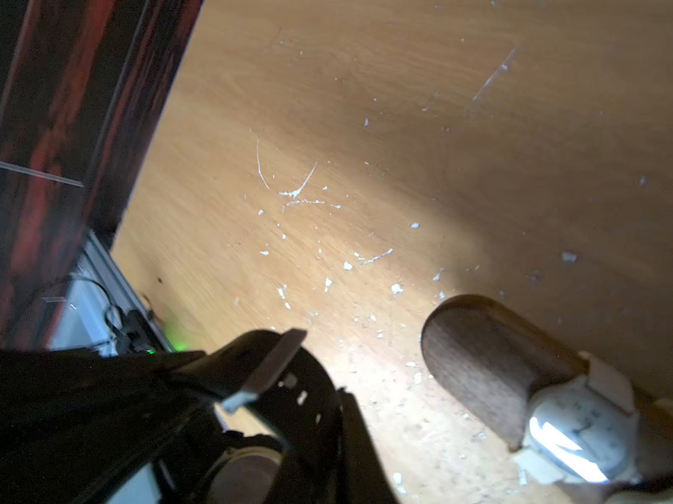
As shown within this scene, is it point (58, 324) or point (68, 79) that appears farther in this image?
point (58, 324)

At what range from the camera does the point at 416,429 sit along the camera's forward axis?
22.7cm

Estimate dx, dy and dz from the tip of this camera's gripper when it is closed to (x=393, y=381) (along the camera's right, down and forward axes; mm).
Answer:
(52, 51, 143)

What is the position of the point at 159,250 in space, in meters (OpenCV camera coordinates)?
(-0.270, -0.003, 0.413)

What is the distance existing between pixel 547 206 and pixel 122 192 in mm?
648

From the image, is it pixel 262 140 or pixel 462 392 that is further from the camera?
pixel 262 140

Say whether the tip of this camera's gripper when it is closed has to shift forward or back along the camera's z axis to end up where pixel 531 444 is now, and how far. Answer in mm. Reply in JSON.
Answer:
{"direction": "forward", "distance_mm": 29}

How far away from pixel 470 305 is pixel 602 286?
10.9cm

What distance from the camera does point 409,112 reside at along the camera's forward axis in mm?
254

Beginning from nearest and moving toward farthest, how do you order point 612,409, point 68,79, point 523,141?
point 612,409
point 523,141
point 68,79

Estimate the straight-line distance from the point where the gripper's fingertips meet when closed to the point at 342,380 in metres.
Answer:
0.175

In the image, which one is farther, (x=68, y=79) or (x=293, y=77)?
(x=68, y=79)

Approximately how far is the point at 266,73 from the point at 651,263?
1.247 ft

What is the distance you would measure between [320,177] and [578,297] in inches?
8.72

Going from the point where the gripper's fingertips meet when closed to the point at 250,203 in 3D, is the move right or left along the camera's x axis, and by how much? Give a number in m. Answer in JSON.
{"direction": "left", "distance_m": 0.099}

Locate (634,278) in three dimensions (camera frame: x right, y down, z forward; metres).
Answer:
(0.178, 0.015, 0.180)

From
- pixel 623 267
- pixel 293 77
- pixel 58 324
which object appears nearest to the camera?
pixel 623 267

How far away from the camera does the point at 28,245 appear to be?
453 millimetres

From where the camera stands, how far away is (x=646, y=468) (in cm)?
10.7

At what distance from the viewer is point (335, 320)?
269 mm

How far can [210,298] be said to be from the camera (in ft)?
1.150

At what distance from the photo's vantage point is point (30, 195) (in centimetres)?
42.4

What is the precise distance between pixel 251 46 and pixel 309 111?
14.3 cm

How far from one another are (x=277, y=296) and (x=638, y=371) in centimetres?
27.2

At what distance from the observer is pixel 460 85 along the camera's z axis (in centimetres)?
23.7

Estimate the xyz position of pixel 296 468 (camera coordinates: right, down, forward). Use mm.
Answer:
(-9, 46, 65)

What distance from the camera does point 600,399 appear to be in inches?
4.43
